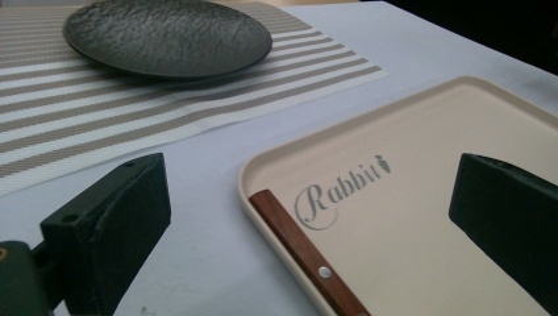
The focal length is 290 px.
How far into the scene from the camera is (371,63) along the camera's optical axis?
387 mm

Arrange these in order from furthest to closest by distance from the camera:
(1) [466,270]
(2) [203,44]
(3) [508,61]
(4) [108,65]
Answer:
(3) [508,61], (2) [203,44], (4) [108,65], (1) [466,270]

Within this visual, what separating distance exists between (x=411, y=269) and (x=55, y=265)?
176 mm

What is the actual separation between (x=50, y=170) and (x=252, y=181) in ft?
0.418

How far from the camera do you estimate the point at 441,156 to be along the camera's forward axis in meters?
0.257

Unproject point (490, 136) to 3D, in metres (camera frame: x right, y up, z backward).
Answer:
(0.220, 0.023, -0.295)

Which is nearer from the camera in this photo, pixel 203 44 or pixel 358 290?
pixel 358 290

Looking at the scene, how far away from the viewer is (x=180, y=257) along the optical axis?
154 millimetres

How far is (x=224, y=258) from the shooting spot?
15.8 cm

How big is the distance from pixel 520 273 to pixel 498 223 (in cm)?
1.3

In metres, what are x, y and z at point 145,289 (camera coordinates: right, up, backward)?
(-0.066, -0.065, -0.140)

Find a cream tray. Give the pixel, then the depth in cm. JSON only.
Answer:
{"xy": [423, 132], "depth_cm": 28.0}

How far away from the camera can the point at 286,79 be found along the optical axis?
12.38 inches

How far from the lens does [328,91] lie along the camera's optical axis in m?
0.312

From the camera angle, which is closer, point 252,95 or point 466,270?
point 466,270

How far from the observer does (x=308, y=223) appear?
0.598 feet

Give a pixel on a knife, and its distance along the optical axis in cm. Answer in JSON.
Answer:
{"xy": [309, 261], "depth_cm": 15.8}

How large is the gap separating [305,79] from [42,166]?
24.8 cm

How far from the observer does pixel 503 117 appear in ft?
1.072
